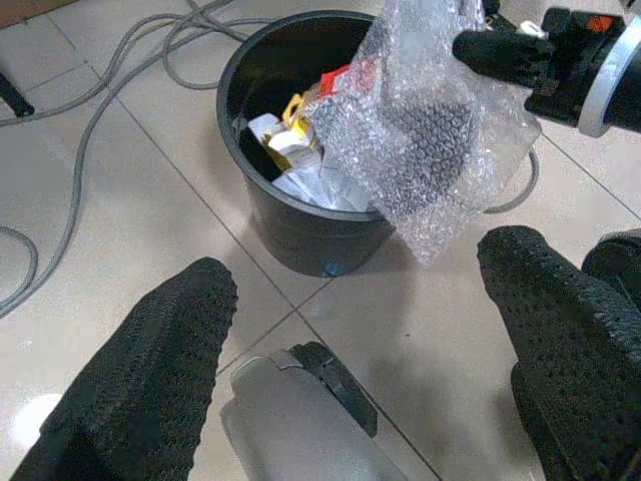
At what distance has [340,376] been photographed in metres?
0.26

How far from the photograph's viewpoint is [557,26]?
0.871 ft

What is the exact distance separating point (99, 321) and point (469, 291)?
548 millimetres

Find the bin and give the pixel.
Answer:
[300, 242]

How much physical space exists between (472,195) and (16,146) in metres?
0.69

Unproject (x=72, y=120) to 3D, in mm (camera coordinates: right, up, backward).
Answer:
(-419, 199, -672)

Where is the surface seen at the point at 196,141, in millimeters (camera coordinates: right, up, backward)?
(-215, 166, -685)

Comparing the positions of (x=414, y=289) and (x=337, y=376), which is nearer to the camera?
(x=337, y=376)

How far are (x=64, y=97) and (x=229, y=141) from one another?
48.6 centimetres

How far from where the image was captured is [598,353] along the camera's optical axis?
6.2cm

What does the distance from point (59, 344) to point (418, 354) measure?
499mm

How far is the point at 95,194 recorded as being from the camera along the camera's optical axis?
63.1 cm

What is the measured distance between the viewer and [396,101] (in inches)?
14.13

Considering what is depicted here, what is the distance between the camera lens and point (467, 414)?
57.6 centimetres

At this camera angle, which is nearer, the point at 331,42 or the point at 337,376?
the point at 337,376

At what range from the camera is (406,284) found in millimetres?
633

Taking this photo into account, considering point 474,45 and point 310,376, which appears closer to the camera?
point 310,376

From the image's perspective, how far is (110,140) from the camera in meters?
0.67
